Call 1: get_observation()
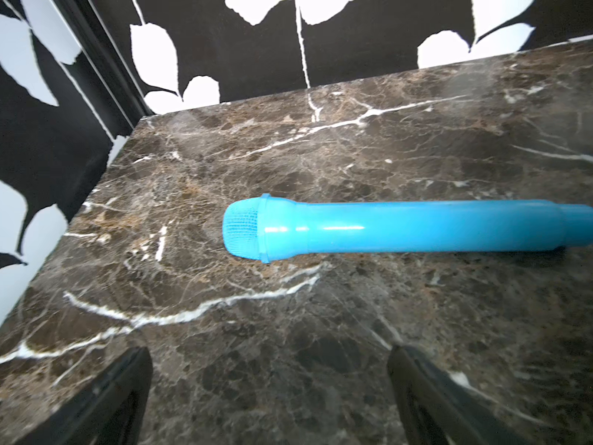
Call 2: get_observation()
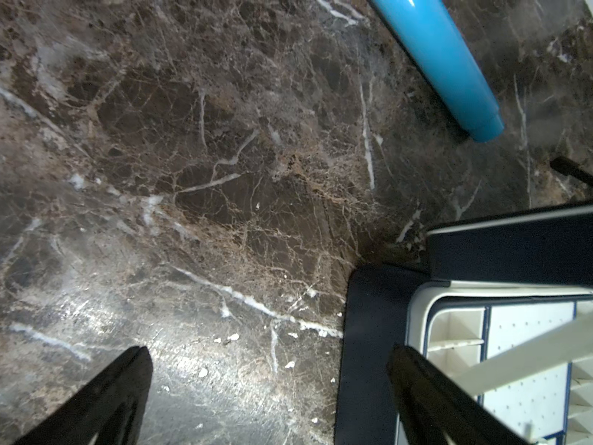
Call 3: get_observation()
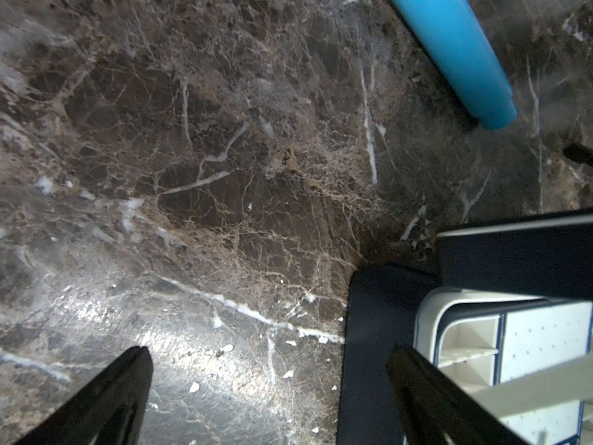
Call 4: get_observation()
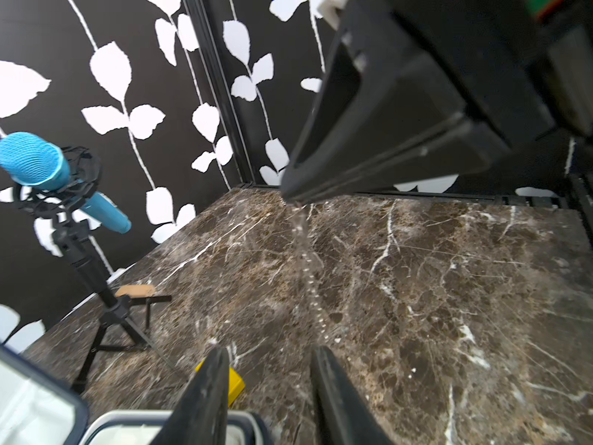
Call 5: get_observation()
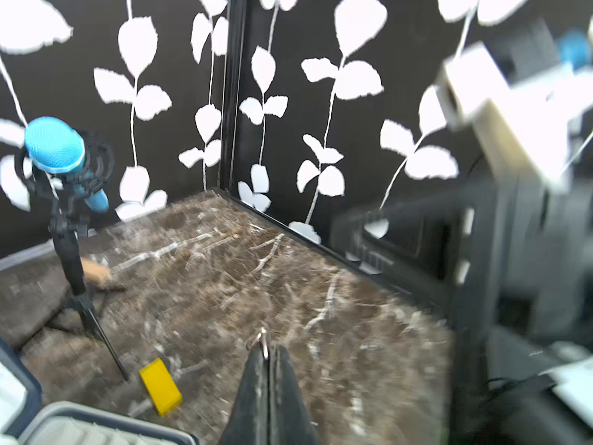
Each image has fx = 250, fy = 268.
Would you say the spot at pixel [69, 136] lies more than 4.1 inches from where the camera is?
yep

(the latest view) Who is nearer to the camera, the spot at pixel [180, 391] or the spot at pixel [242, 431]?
the spot at pixel [242, 431]

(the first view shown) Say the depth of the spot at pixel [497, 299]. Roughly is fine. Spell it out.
seven inches

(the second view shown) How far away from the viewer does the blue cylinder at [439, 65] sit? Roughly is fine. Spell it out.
nine inches

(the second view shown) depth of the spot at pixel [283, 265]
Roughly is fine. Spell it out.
eight inches

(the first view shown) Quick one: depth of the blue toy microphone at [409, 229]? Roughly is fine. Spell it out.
seven inches

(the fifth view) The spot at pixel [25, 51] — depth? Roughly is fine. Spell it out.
thirteen inches

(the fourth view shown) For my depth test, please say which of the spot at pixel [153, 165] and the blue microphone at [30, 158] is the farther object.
the spot at pixel [153, 165]

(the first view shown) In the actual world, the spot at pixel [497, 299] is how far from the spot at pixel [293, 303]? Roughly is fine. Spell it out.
five inches

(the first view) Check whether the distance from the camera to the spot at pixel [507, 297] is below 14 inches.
yep

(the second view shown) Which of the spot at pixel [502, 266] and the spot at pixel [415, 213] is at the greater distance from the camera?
the spot at pixel [415, 213]

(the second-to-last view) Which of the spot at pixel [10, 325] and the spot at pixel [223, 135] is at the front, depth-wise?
the spot at pixel [10, 325]

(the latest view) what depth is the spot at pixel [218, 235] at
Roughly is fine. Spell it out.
twenty-four inches

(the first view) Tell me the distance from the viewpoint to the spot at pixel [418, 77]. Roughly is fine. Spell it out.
thirteen inches

